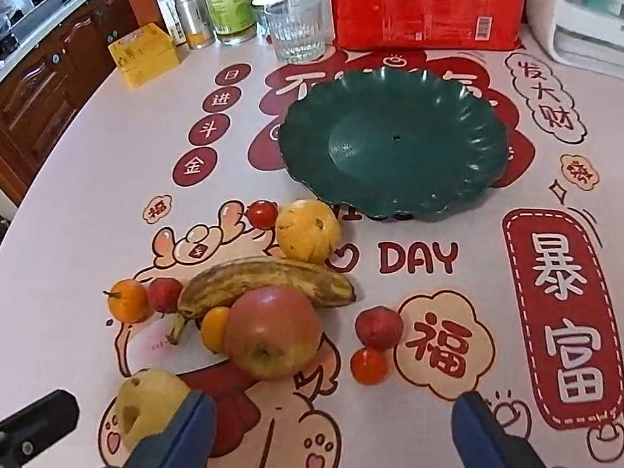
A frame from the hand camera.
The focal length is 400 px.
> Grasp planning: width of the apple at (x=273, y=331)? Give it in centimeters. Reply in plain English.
Just about 6.9 cm.
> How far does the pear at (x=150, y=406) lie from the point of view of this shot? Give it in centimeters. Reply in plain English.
I'd estimate 24.0 cm.
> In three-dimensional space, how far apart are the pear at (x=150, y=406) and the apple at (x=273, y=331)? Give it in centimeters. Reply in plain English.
Approximately 9.9 cm.
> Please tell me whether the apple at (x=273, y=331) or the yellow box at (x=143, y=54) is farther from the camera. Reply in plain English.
The yellow box is the farther one.
